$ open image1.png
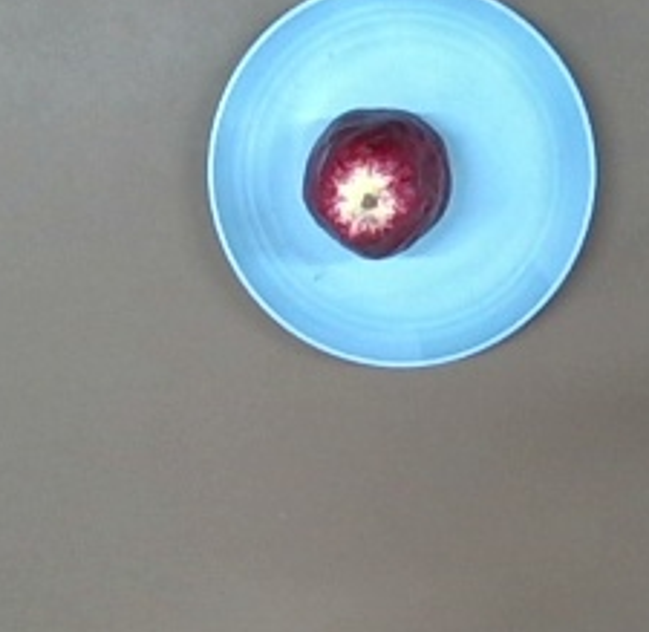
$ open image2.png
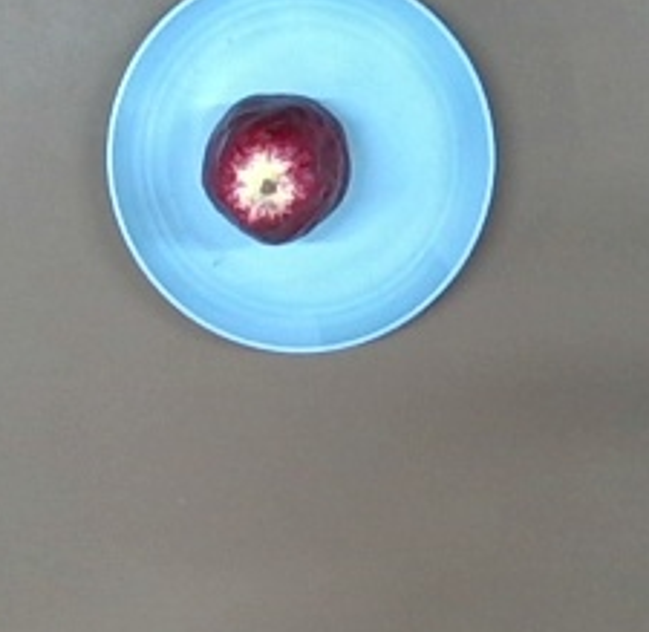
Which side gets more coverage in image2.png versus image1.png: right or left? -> right
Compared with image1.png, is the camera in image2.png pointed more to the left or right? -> right
